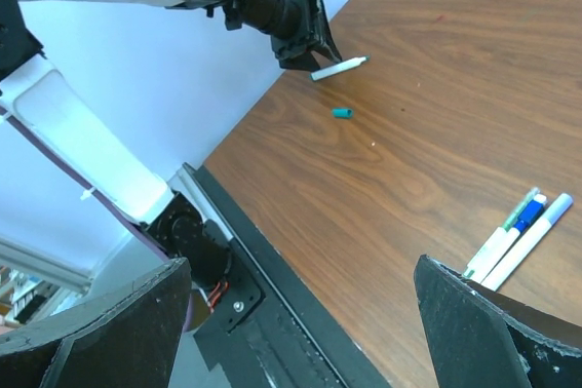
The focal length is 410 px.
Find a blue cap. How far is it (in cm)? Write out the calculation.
Location: (561, 203)
Edge pixels: (547, 220), (569, 196)
Span in pixels = sqrt((569 - 547)^2 + (220 - 196)^2) = 33 px
Real span: about 2.9 cm
Depth = focal length * real span / span in pixels = 410 * 2.9 / 33 = 36.0 cm
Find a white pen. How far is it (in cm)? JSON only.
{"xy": [348, 65], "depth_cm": 64.9}
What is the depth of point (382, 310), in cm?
42.2
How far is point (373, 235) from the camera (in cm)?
47.3
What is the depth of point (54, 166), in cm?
67.4
